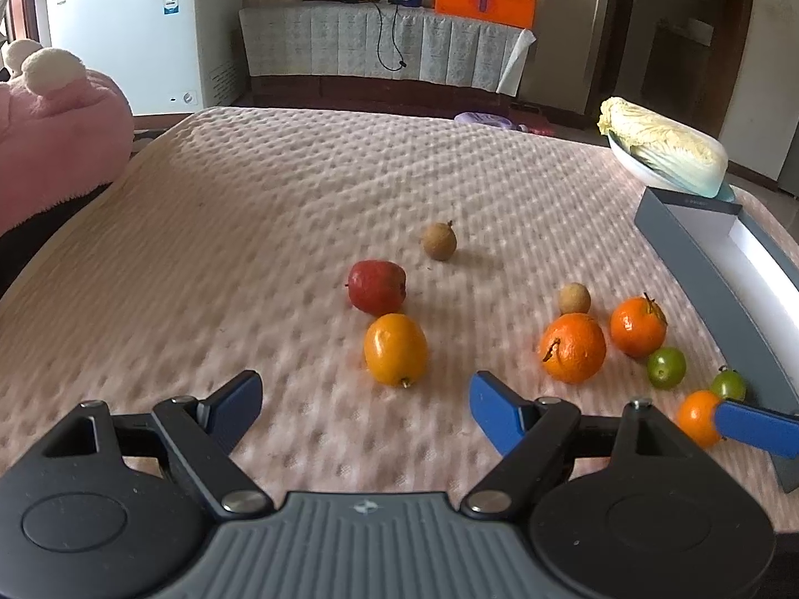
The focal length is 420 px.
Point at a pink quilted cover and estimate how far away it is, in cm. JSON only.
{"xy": [209, 265], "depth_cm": 27.5}
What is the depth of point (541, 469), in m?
0.068
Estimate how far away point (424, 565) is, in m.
0.045
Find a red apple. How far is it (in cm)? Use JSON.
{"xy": [376, 285], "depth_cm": 23.5}
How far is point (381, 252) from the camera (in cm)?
29.7
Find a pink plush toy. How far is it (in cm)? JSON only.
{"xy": [39, 139], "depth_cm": 25.0}
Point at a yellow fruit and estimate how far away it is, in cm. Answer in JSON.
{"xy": [395, 347], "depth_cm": 20.1}
